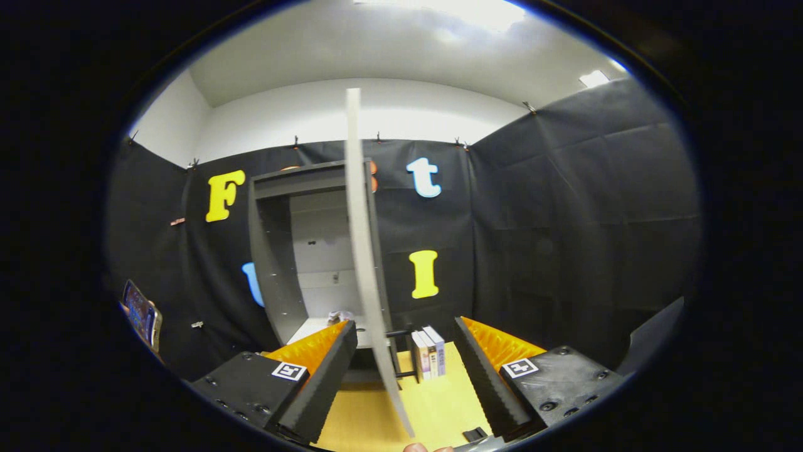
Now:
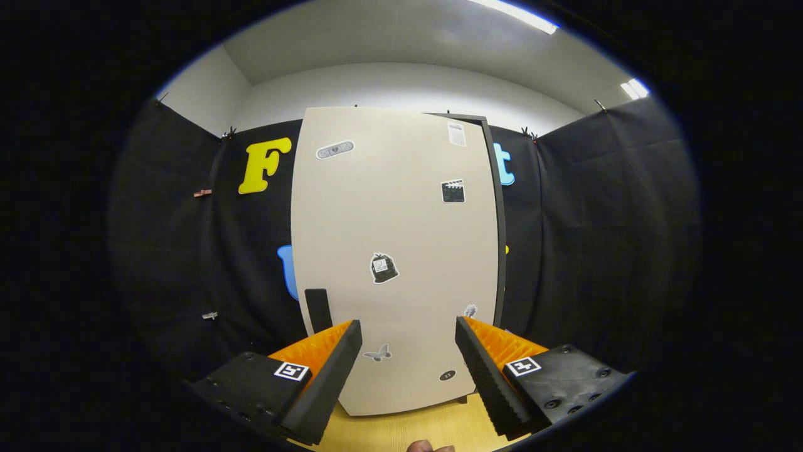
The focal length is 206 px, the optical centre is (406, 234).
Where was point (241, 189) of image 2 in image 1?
[208, 218]
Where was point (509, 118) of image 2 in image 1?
[446, 128]
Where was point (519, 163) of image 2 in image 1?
[447, 174]
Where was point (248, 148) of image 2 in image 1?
[210, 180]
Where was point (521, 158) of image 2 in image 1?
[450, 168]
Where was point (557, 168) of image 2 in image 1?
[486, 175]
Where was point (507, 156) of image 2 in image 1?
[434, 168]
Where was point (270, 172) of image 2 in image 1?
[229, 202]
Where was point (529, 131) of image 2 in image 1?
[462, 140]
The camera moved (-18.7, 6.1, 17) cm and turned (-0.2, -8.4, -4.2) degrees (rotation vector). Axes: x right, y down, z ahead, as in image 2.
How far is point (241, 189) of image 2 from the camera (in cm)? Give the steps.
Same point in image 1: (208, 218)
Lens distortion: too large to triangulate
Estimated depth ≈ 75.8 cm
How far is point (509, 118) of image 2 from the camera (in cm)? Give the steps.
Same point in image 1: (446, 128)
Lens distortion: too large to triangulate
Estimated depth ≈ 104.3 cm
